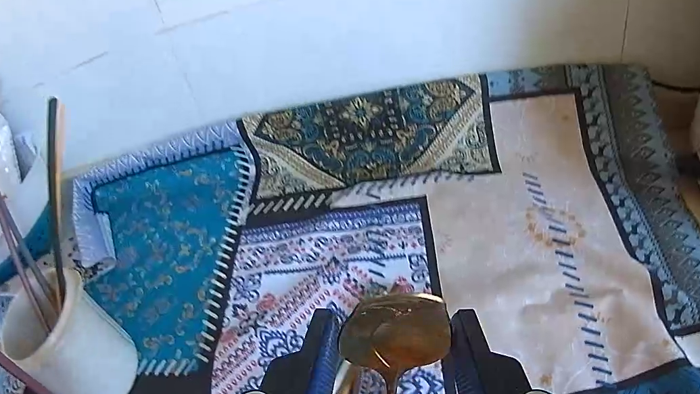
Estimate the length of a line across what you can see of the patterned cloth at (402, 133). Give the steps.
True span ≈ 23.9 cm
Opposite edges: (254, 154), (488, 122)
Apparent span = √((488 - 254)² + (154 - 122)²) = 236 px
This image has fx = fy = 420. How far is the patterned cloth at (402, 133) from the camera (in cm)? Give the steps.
Depth = focal length · true span / apparent span = 420 · 23.9 / 236 = 42.5 cm
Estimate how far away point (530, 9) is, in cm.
32.5
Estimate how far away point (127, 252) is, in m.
0.370
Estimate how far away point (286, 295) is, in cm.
31.4
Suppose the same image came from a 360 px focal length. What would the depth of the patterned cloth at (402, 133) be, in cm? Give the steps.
Depth = focal length · true span / apparent span = 360 · 23.9 / 236 = 36.5 cm
